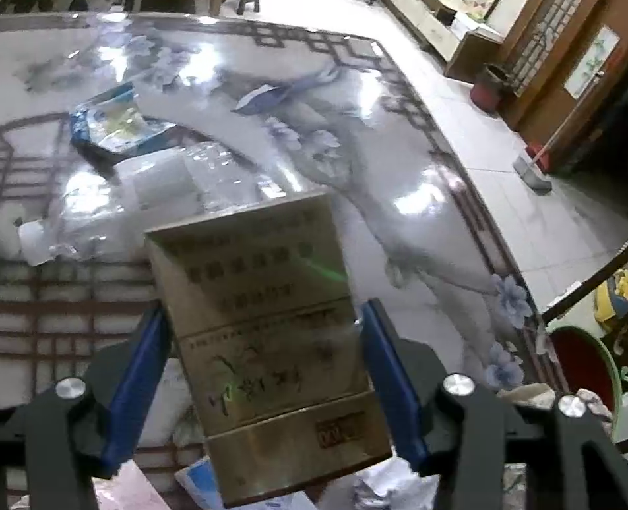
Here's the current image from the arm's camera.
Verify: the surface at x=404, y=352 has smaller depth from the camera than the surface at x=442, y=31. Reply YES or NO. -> YES
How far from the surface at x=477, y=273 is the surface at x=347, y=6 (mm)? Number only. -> 2922
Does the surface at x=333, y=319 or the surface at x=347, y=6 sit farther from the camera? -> surface at x=347, y=6
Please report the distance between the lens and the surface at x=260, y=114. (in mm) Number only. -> 424
